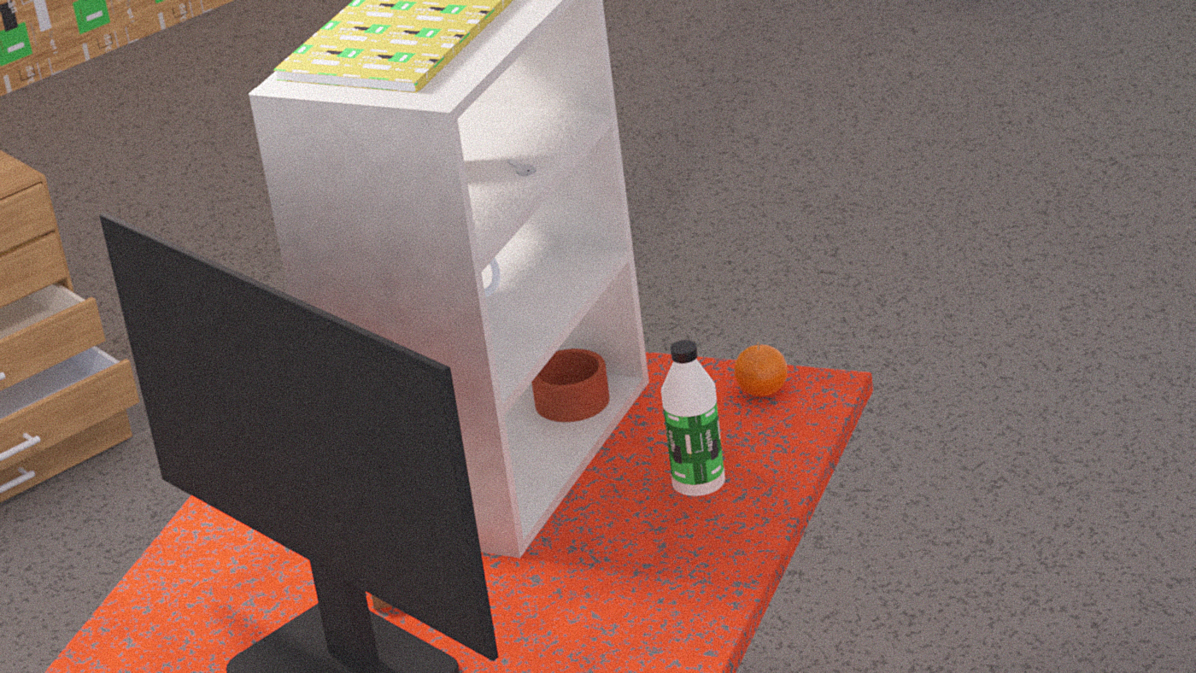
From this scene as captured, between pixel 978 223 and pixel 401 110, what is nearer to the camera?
pixel 401 110

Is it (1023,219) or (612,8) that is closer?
(1023,219)

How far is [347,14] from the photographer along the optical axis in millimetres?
2856

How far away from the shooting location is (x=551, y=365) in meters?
3.18

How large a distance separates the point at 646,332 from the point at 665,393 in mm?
1898

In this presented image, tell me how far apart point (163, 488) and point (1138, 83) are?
7.441ft

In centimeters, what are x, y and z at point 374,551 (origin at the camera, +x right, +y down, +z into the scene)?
(-22.4, 21.5, 259.8)

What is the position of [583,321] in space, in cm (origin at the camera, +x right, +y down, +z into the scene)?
(-1.7, -1.8, 318.5)

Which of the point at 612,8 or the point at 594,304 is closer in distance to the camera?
the point at 594,304

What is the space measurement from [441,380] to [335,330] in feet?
0.49

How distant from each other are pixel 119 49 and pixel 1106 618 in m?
3.22

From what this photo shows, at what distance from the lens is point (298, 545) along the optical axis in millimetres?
2710

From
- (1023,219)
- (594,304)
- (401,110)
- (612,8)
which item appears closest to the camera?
(401,110)

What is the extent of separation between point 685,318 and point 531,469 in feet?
6.04

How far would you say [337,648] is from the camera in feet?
9.09

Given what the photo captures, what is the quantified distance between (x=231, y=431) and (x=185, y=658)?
0.947 feet

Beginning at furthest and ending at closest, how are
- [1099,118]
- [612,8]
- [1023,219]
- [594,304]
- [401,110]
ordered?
[612,8]
[1099,118]
[1023,219]
[594,304]
[401,110]

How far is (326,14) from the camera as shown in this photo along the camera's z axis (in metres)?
6.31

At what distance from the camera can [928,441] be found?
441.5 cm

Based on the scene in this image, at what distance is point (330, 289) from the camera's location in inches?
111.30

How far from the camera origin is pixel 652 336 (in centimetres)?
482.2

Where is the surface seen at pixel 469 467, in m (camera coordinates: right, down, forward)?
(-0.143, 0.146, 2.880)

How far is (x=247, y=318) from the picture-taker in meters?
2.58
